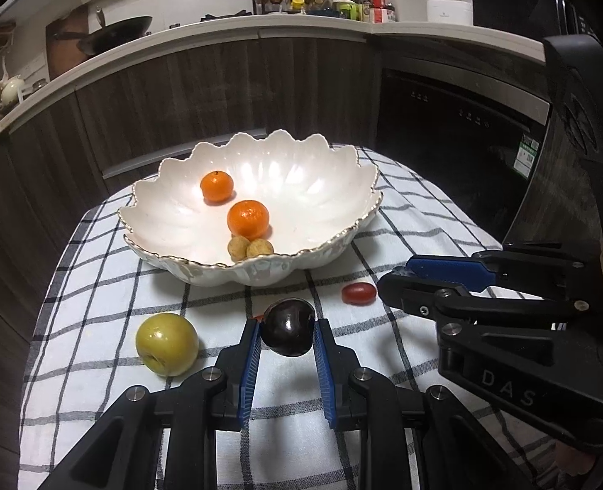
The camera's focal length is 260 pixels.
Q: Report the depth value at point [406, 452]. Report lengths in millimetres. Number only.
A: 42
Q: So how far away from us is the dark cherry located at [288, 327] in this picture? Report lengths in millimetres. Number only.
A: 107
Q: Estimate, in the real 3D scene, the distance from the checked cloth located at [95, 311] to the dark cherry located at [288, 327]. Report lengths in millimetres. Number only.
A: 230
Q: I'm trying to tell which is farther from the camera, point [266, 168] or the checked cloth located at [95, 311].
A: point [266, 168]
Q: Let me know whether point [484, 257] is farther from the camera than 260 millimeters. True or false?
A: false
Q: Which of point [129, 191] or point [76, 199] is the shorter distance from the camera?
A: point [129, 191]
